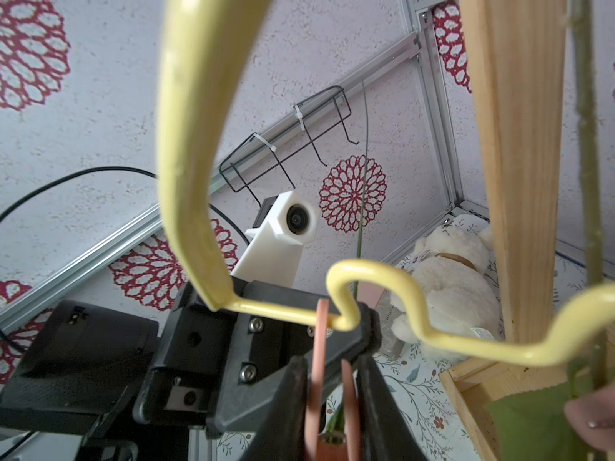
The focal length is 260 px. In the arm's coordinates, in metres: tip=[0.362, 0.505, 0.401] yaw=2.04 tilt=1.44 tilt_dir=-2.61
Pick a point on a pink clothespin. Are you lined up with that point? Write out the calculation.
Pink clothespin: at (319, 339)
Spot straight below the gripper: (333, 372)
Error right in the image: about 0.004 m
Error up in the image: about 0.003 m
Image right, in the arm's axes = (cos(yaw), sin(yaw)) = (cos(2.04), sin(2.04)) = (-0.452, 0.892)
Image up, in the arm's axes = (-sin(yaw), cos(yaw)) = (-0.892, -0.452)
Move = error right * image right + error up * image up = 0.004 * (-0.452, 0.892) + 0.003 * (-0.892, -0.452) = (-0.004, 0.002) m
Target = tip + move = (0.362, 0.505) + (-0.004, 0.002) = (0.358, 0.507) m
Length of the move = sqrt((-0.004)^2 + 0.002^2) = 0.004 m
Lined up (within 0.02 m)? 0.004 < 0.02, so yes
